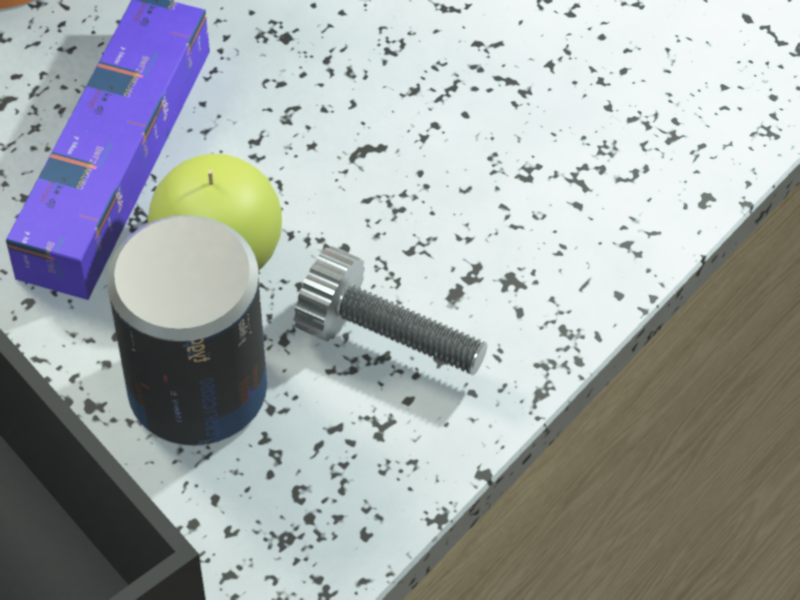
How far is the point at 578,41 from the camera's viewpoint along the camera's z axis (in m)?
1.313

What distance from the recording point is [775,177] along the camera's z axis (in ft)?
4.128

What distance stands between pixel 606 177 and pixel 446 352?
0.167m

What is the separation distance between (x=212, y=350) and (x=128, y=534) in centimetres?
10.0

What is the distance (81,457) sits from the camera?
3.398ft

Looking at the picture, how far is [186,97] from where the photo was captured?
1.284 m

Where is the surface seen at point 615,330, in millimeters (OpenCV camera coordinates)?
(116, 16, 1200)

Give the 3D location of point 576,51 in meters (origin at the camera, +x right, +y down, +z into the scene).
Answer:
(0.104, -0.146, 1.309)

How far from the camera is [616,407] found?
2054 mm

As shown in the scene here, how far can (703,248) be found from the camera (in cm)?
123.1

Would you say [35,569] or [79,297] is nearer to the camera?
[35,569]

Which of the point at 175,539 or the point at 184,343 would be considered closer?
the point at 175,539

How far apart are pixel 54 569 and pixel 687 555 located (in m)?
0.960

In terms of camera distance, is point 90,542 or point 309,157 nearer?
point 90,542

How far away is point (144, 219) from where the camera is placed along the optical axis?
4.066 ft

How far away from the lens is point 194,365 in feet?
3.573

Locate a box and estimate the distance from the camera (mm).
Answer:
[109,147], 1218 mm

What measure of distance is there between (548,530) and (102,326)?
0.858 meters
